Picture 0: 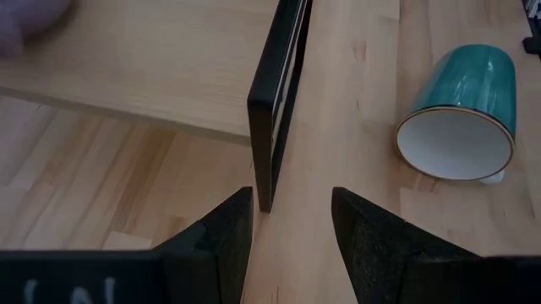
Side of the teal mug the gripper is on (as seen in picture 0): left
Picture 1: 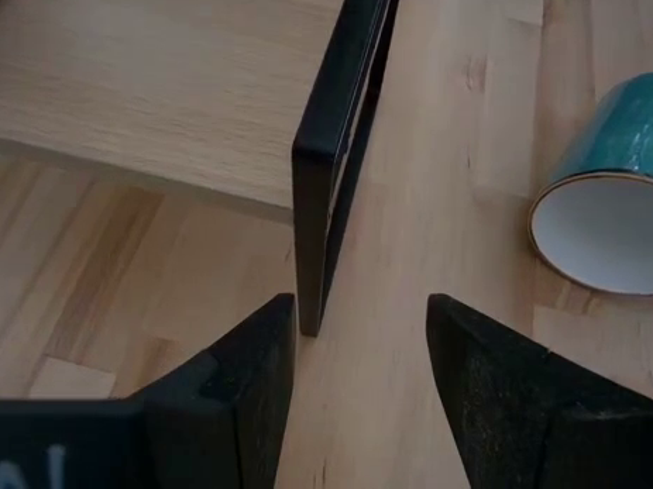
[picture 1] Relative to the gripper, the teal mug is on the right.
